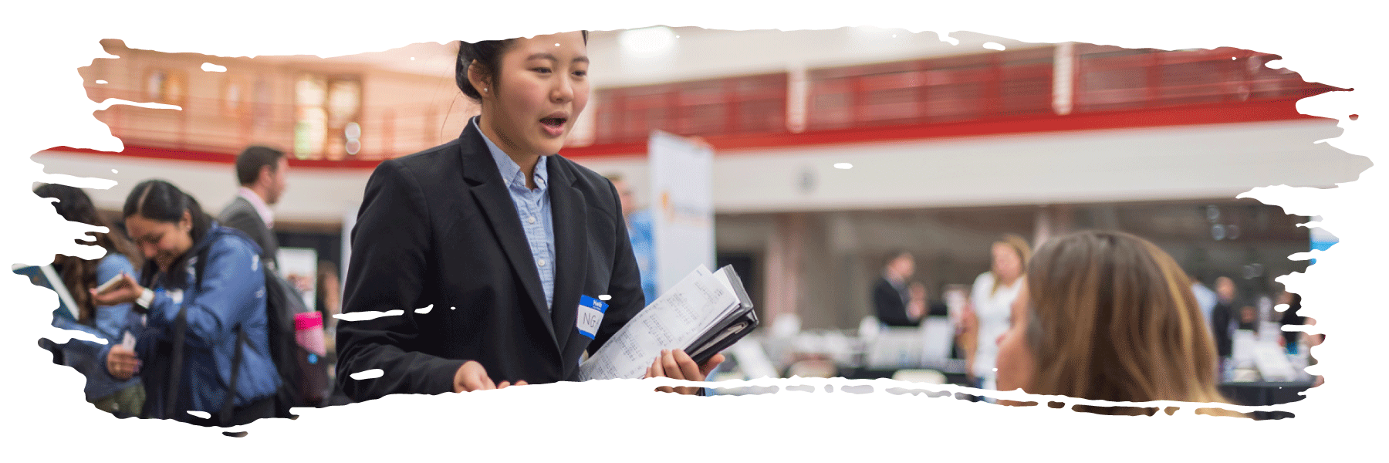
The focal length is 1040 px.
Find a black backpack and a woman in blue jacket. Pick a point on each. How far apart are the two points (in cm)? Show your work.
Black backpack: at (281, 346), depth: about 284.3 cm
Woman in blue jacket: at (194, 313), depth: about 259.6 cm
Gap across the image: about 16.1 cm
Depth gap = 284.3 - 259.6 = 24.7 cm
Total distance = sqrt(gap across the image^2 + depth gap^2) = sqrt(16.1^2 + 24.7^2) = 29.5 cm
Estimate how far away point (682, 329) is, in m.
1.951
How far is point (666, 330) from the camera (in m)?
1.969
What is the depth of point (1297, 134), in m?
2.064
